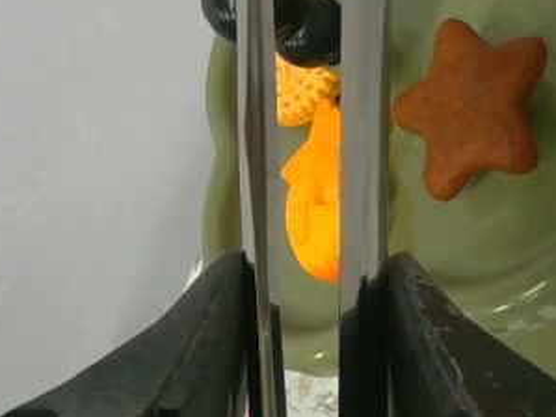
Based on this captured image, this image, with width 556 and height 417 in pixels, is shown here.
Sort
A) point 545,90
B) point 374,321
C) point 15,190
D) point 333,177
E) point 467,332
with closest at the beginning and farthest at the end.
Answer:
1. point 467,332
2. point 374,321
3. point 545,90
4. point 333,177
5. point 15,190

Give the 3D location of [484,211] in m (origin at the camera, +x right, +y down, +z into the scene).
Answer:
(0.057, 0.001, 0.218)

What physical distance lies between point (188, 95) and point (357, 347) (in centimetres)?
65.9

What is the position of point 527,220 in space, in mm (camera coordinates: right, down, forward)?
(65, 3, 207)

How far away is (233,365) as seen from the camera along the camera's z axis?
0.11 metres

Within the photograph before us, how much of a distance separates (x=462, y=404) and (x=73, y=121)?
670 millimetres

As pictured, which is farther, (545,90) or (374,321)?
(545,90)

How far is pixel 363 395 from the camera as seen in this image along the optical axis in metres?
0.12

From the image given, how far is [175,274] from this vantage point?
2.707 ft

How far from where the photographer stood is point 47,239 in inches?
28.98

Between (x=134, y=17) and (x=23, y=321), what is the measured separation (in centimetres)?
29.3

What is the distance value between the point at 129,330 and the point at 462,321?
741mm

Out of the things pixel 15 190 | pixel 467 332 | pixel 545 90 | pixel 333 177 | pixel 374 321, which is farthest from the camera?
pixel 15 190

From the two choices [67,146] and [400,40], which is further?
[67,146]

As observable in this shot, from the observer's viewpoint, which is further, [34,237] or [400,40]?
[34,237]

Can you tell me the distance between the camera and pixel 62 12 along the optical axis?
67.1 cm

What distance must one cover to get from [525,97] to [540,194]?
0.085 ft

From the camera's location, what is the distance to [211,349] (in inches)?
3.87

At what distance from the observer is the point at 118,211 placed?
765 millimetres

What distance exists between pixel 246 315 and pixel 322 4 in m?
0.13

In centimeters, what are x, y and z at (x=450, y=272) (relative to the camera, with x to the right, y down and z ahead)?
(4.7, 1.7, 21.9)

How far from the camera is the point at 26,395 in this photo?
780 mm

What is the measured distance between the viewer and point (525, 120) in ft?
0.68
